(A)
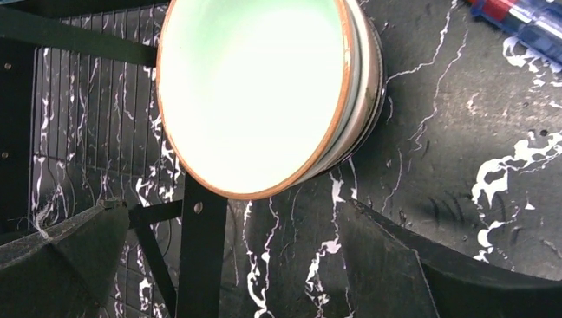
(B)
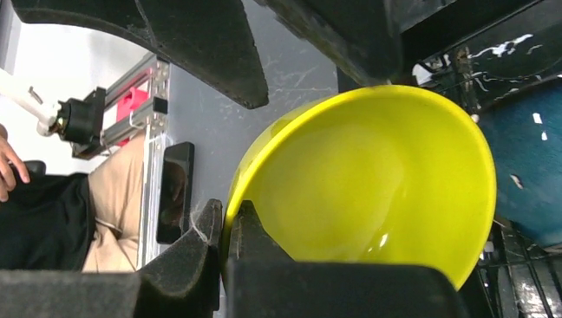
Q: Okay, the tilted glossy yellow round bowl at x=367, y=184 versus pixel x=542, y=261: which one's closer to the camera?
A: The tilted glossy yellow round bowl at x=367, y=184
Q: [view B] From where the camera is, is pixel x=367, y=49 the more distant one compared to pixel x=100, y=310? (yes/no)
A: Yes
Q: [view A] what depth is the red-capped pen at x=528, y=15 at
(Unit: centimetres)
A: Around 19.5 centimeters
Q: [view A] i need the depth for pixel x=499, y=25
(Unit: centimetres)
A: Around 20.8 centimeters
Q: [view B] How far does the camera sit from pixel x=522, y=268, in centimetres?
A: Around 28.0 centimeters
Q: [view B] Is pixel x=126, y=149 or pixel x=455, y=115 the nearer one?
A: Pixel x=455, y=115
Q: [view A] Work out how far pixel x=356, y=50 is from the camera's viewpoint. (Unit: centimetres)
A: Around 14.3 centimeters
